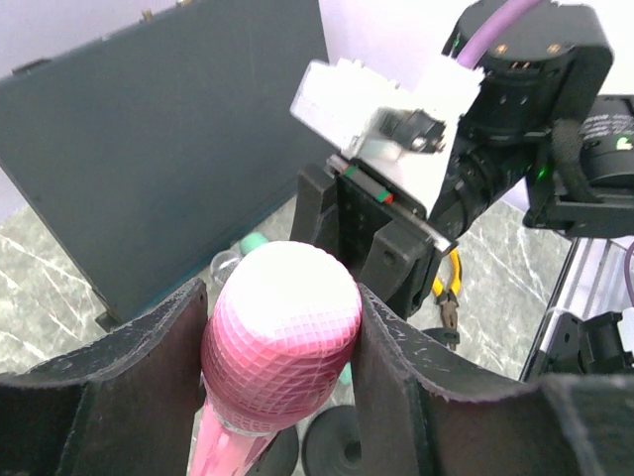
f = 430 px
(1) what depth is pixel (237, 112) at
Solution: 54.3 cm
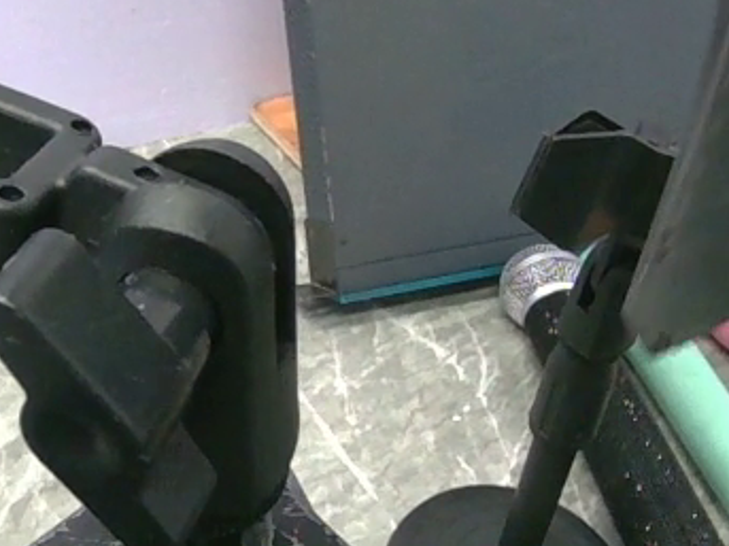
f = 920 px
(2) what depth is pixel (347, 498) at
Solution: 44.9 cm
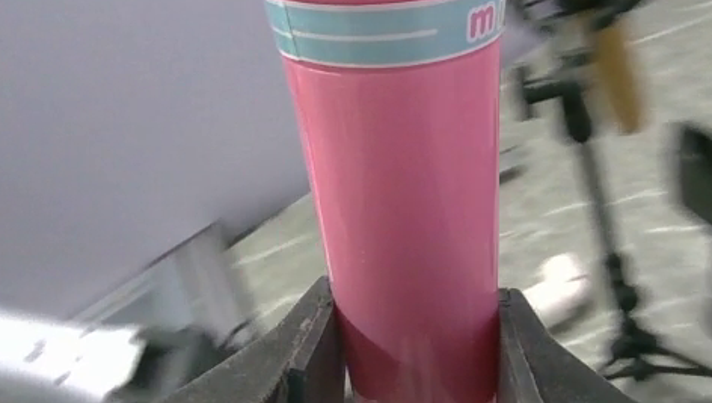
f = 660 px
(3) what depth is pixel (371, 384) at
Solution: 12.4 cm
